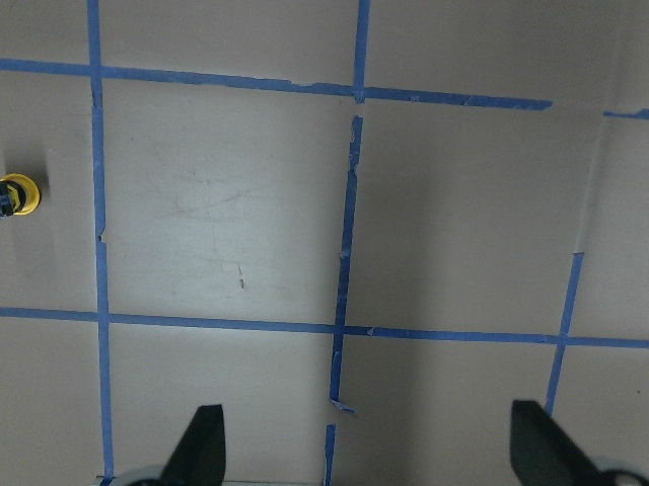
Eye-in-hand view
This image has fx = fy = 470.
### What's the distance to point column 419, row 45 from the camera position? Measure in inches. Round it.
About 17 in

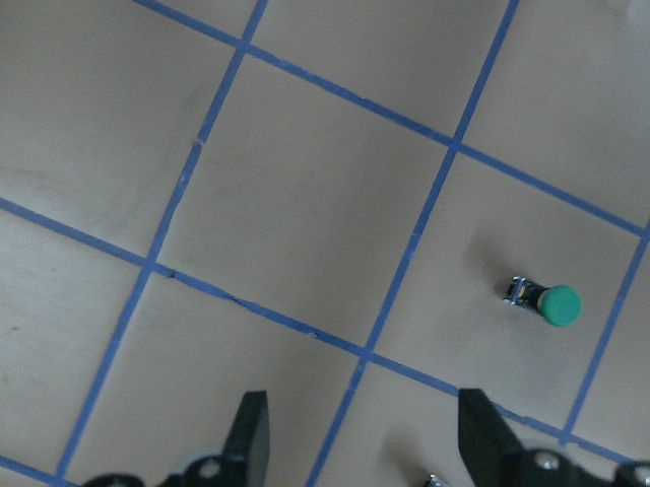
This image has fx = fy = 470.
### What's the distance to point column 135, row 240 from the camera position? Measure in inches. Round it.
About 19 in

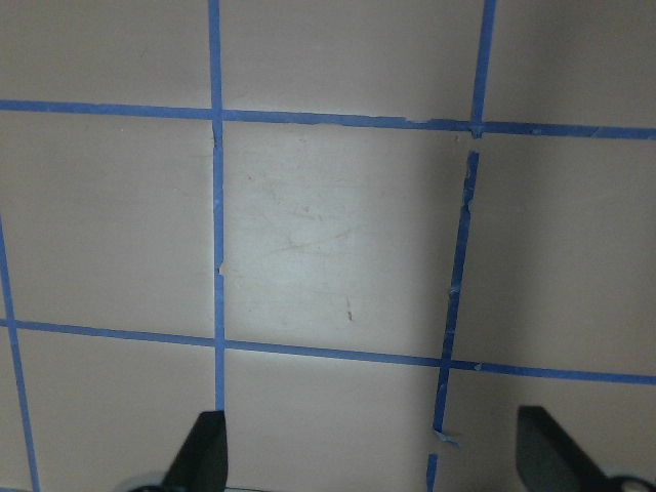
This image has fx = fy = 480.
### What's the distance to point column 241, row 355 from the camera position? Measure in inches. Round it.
About 20 in

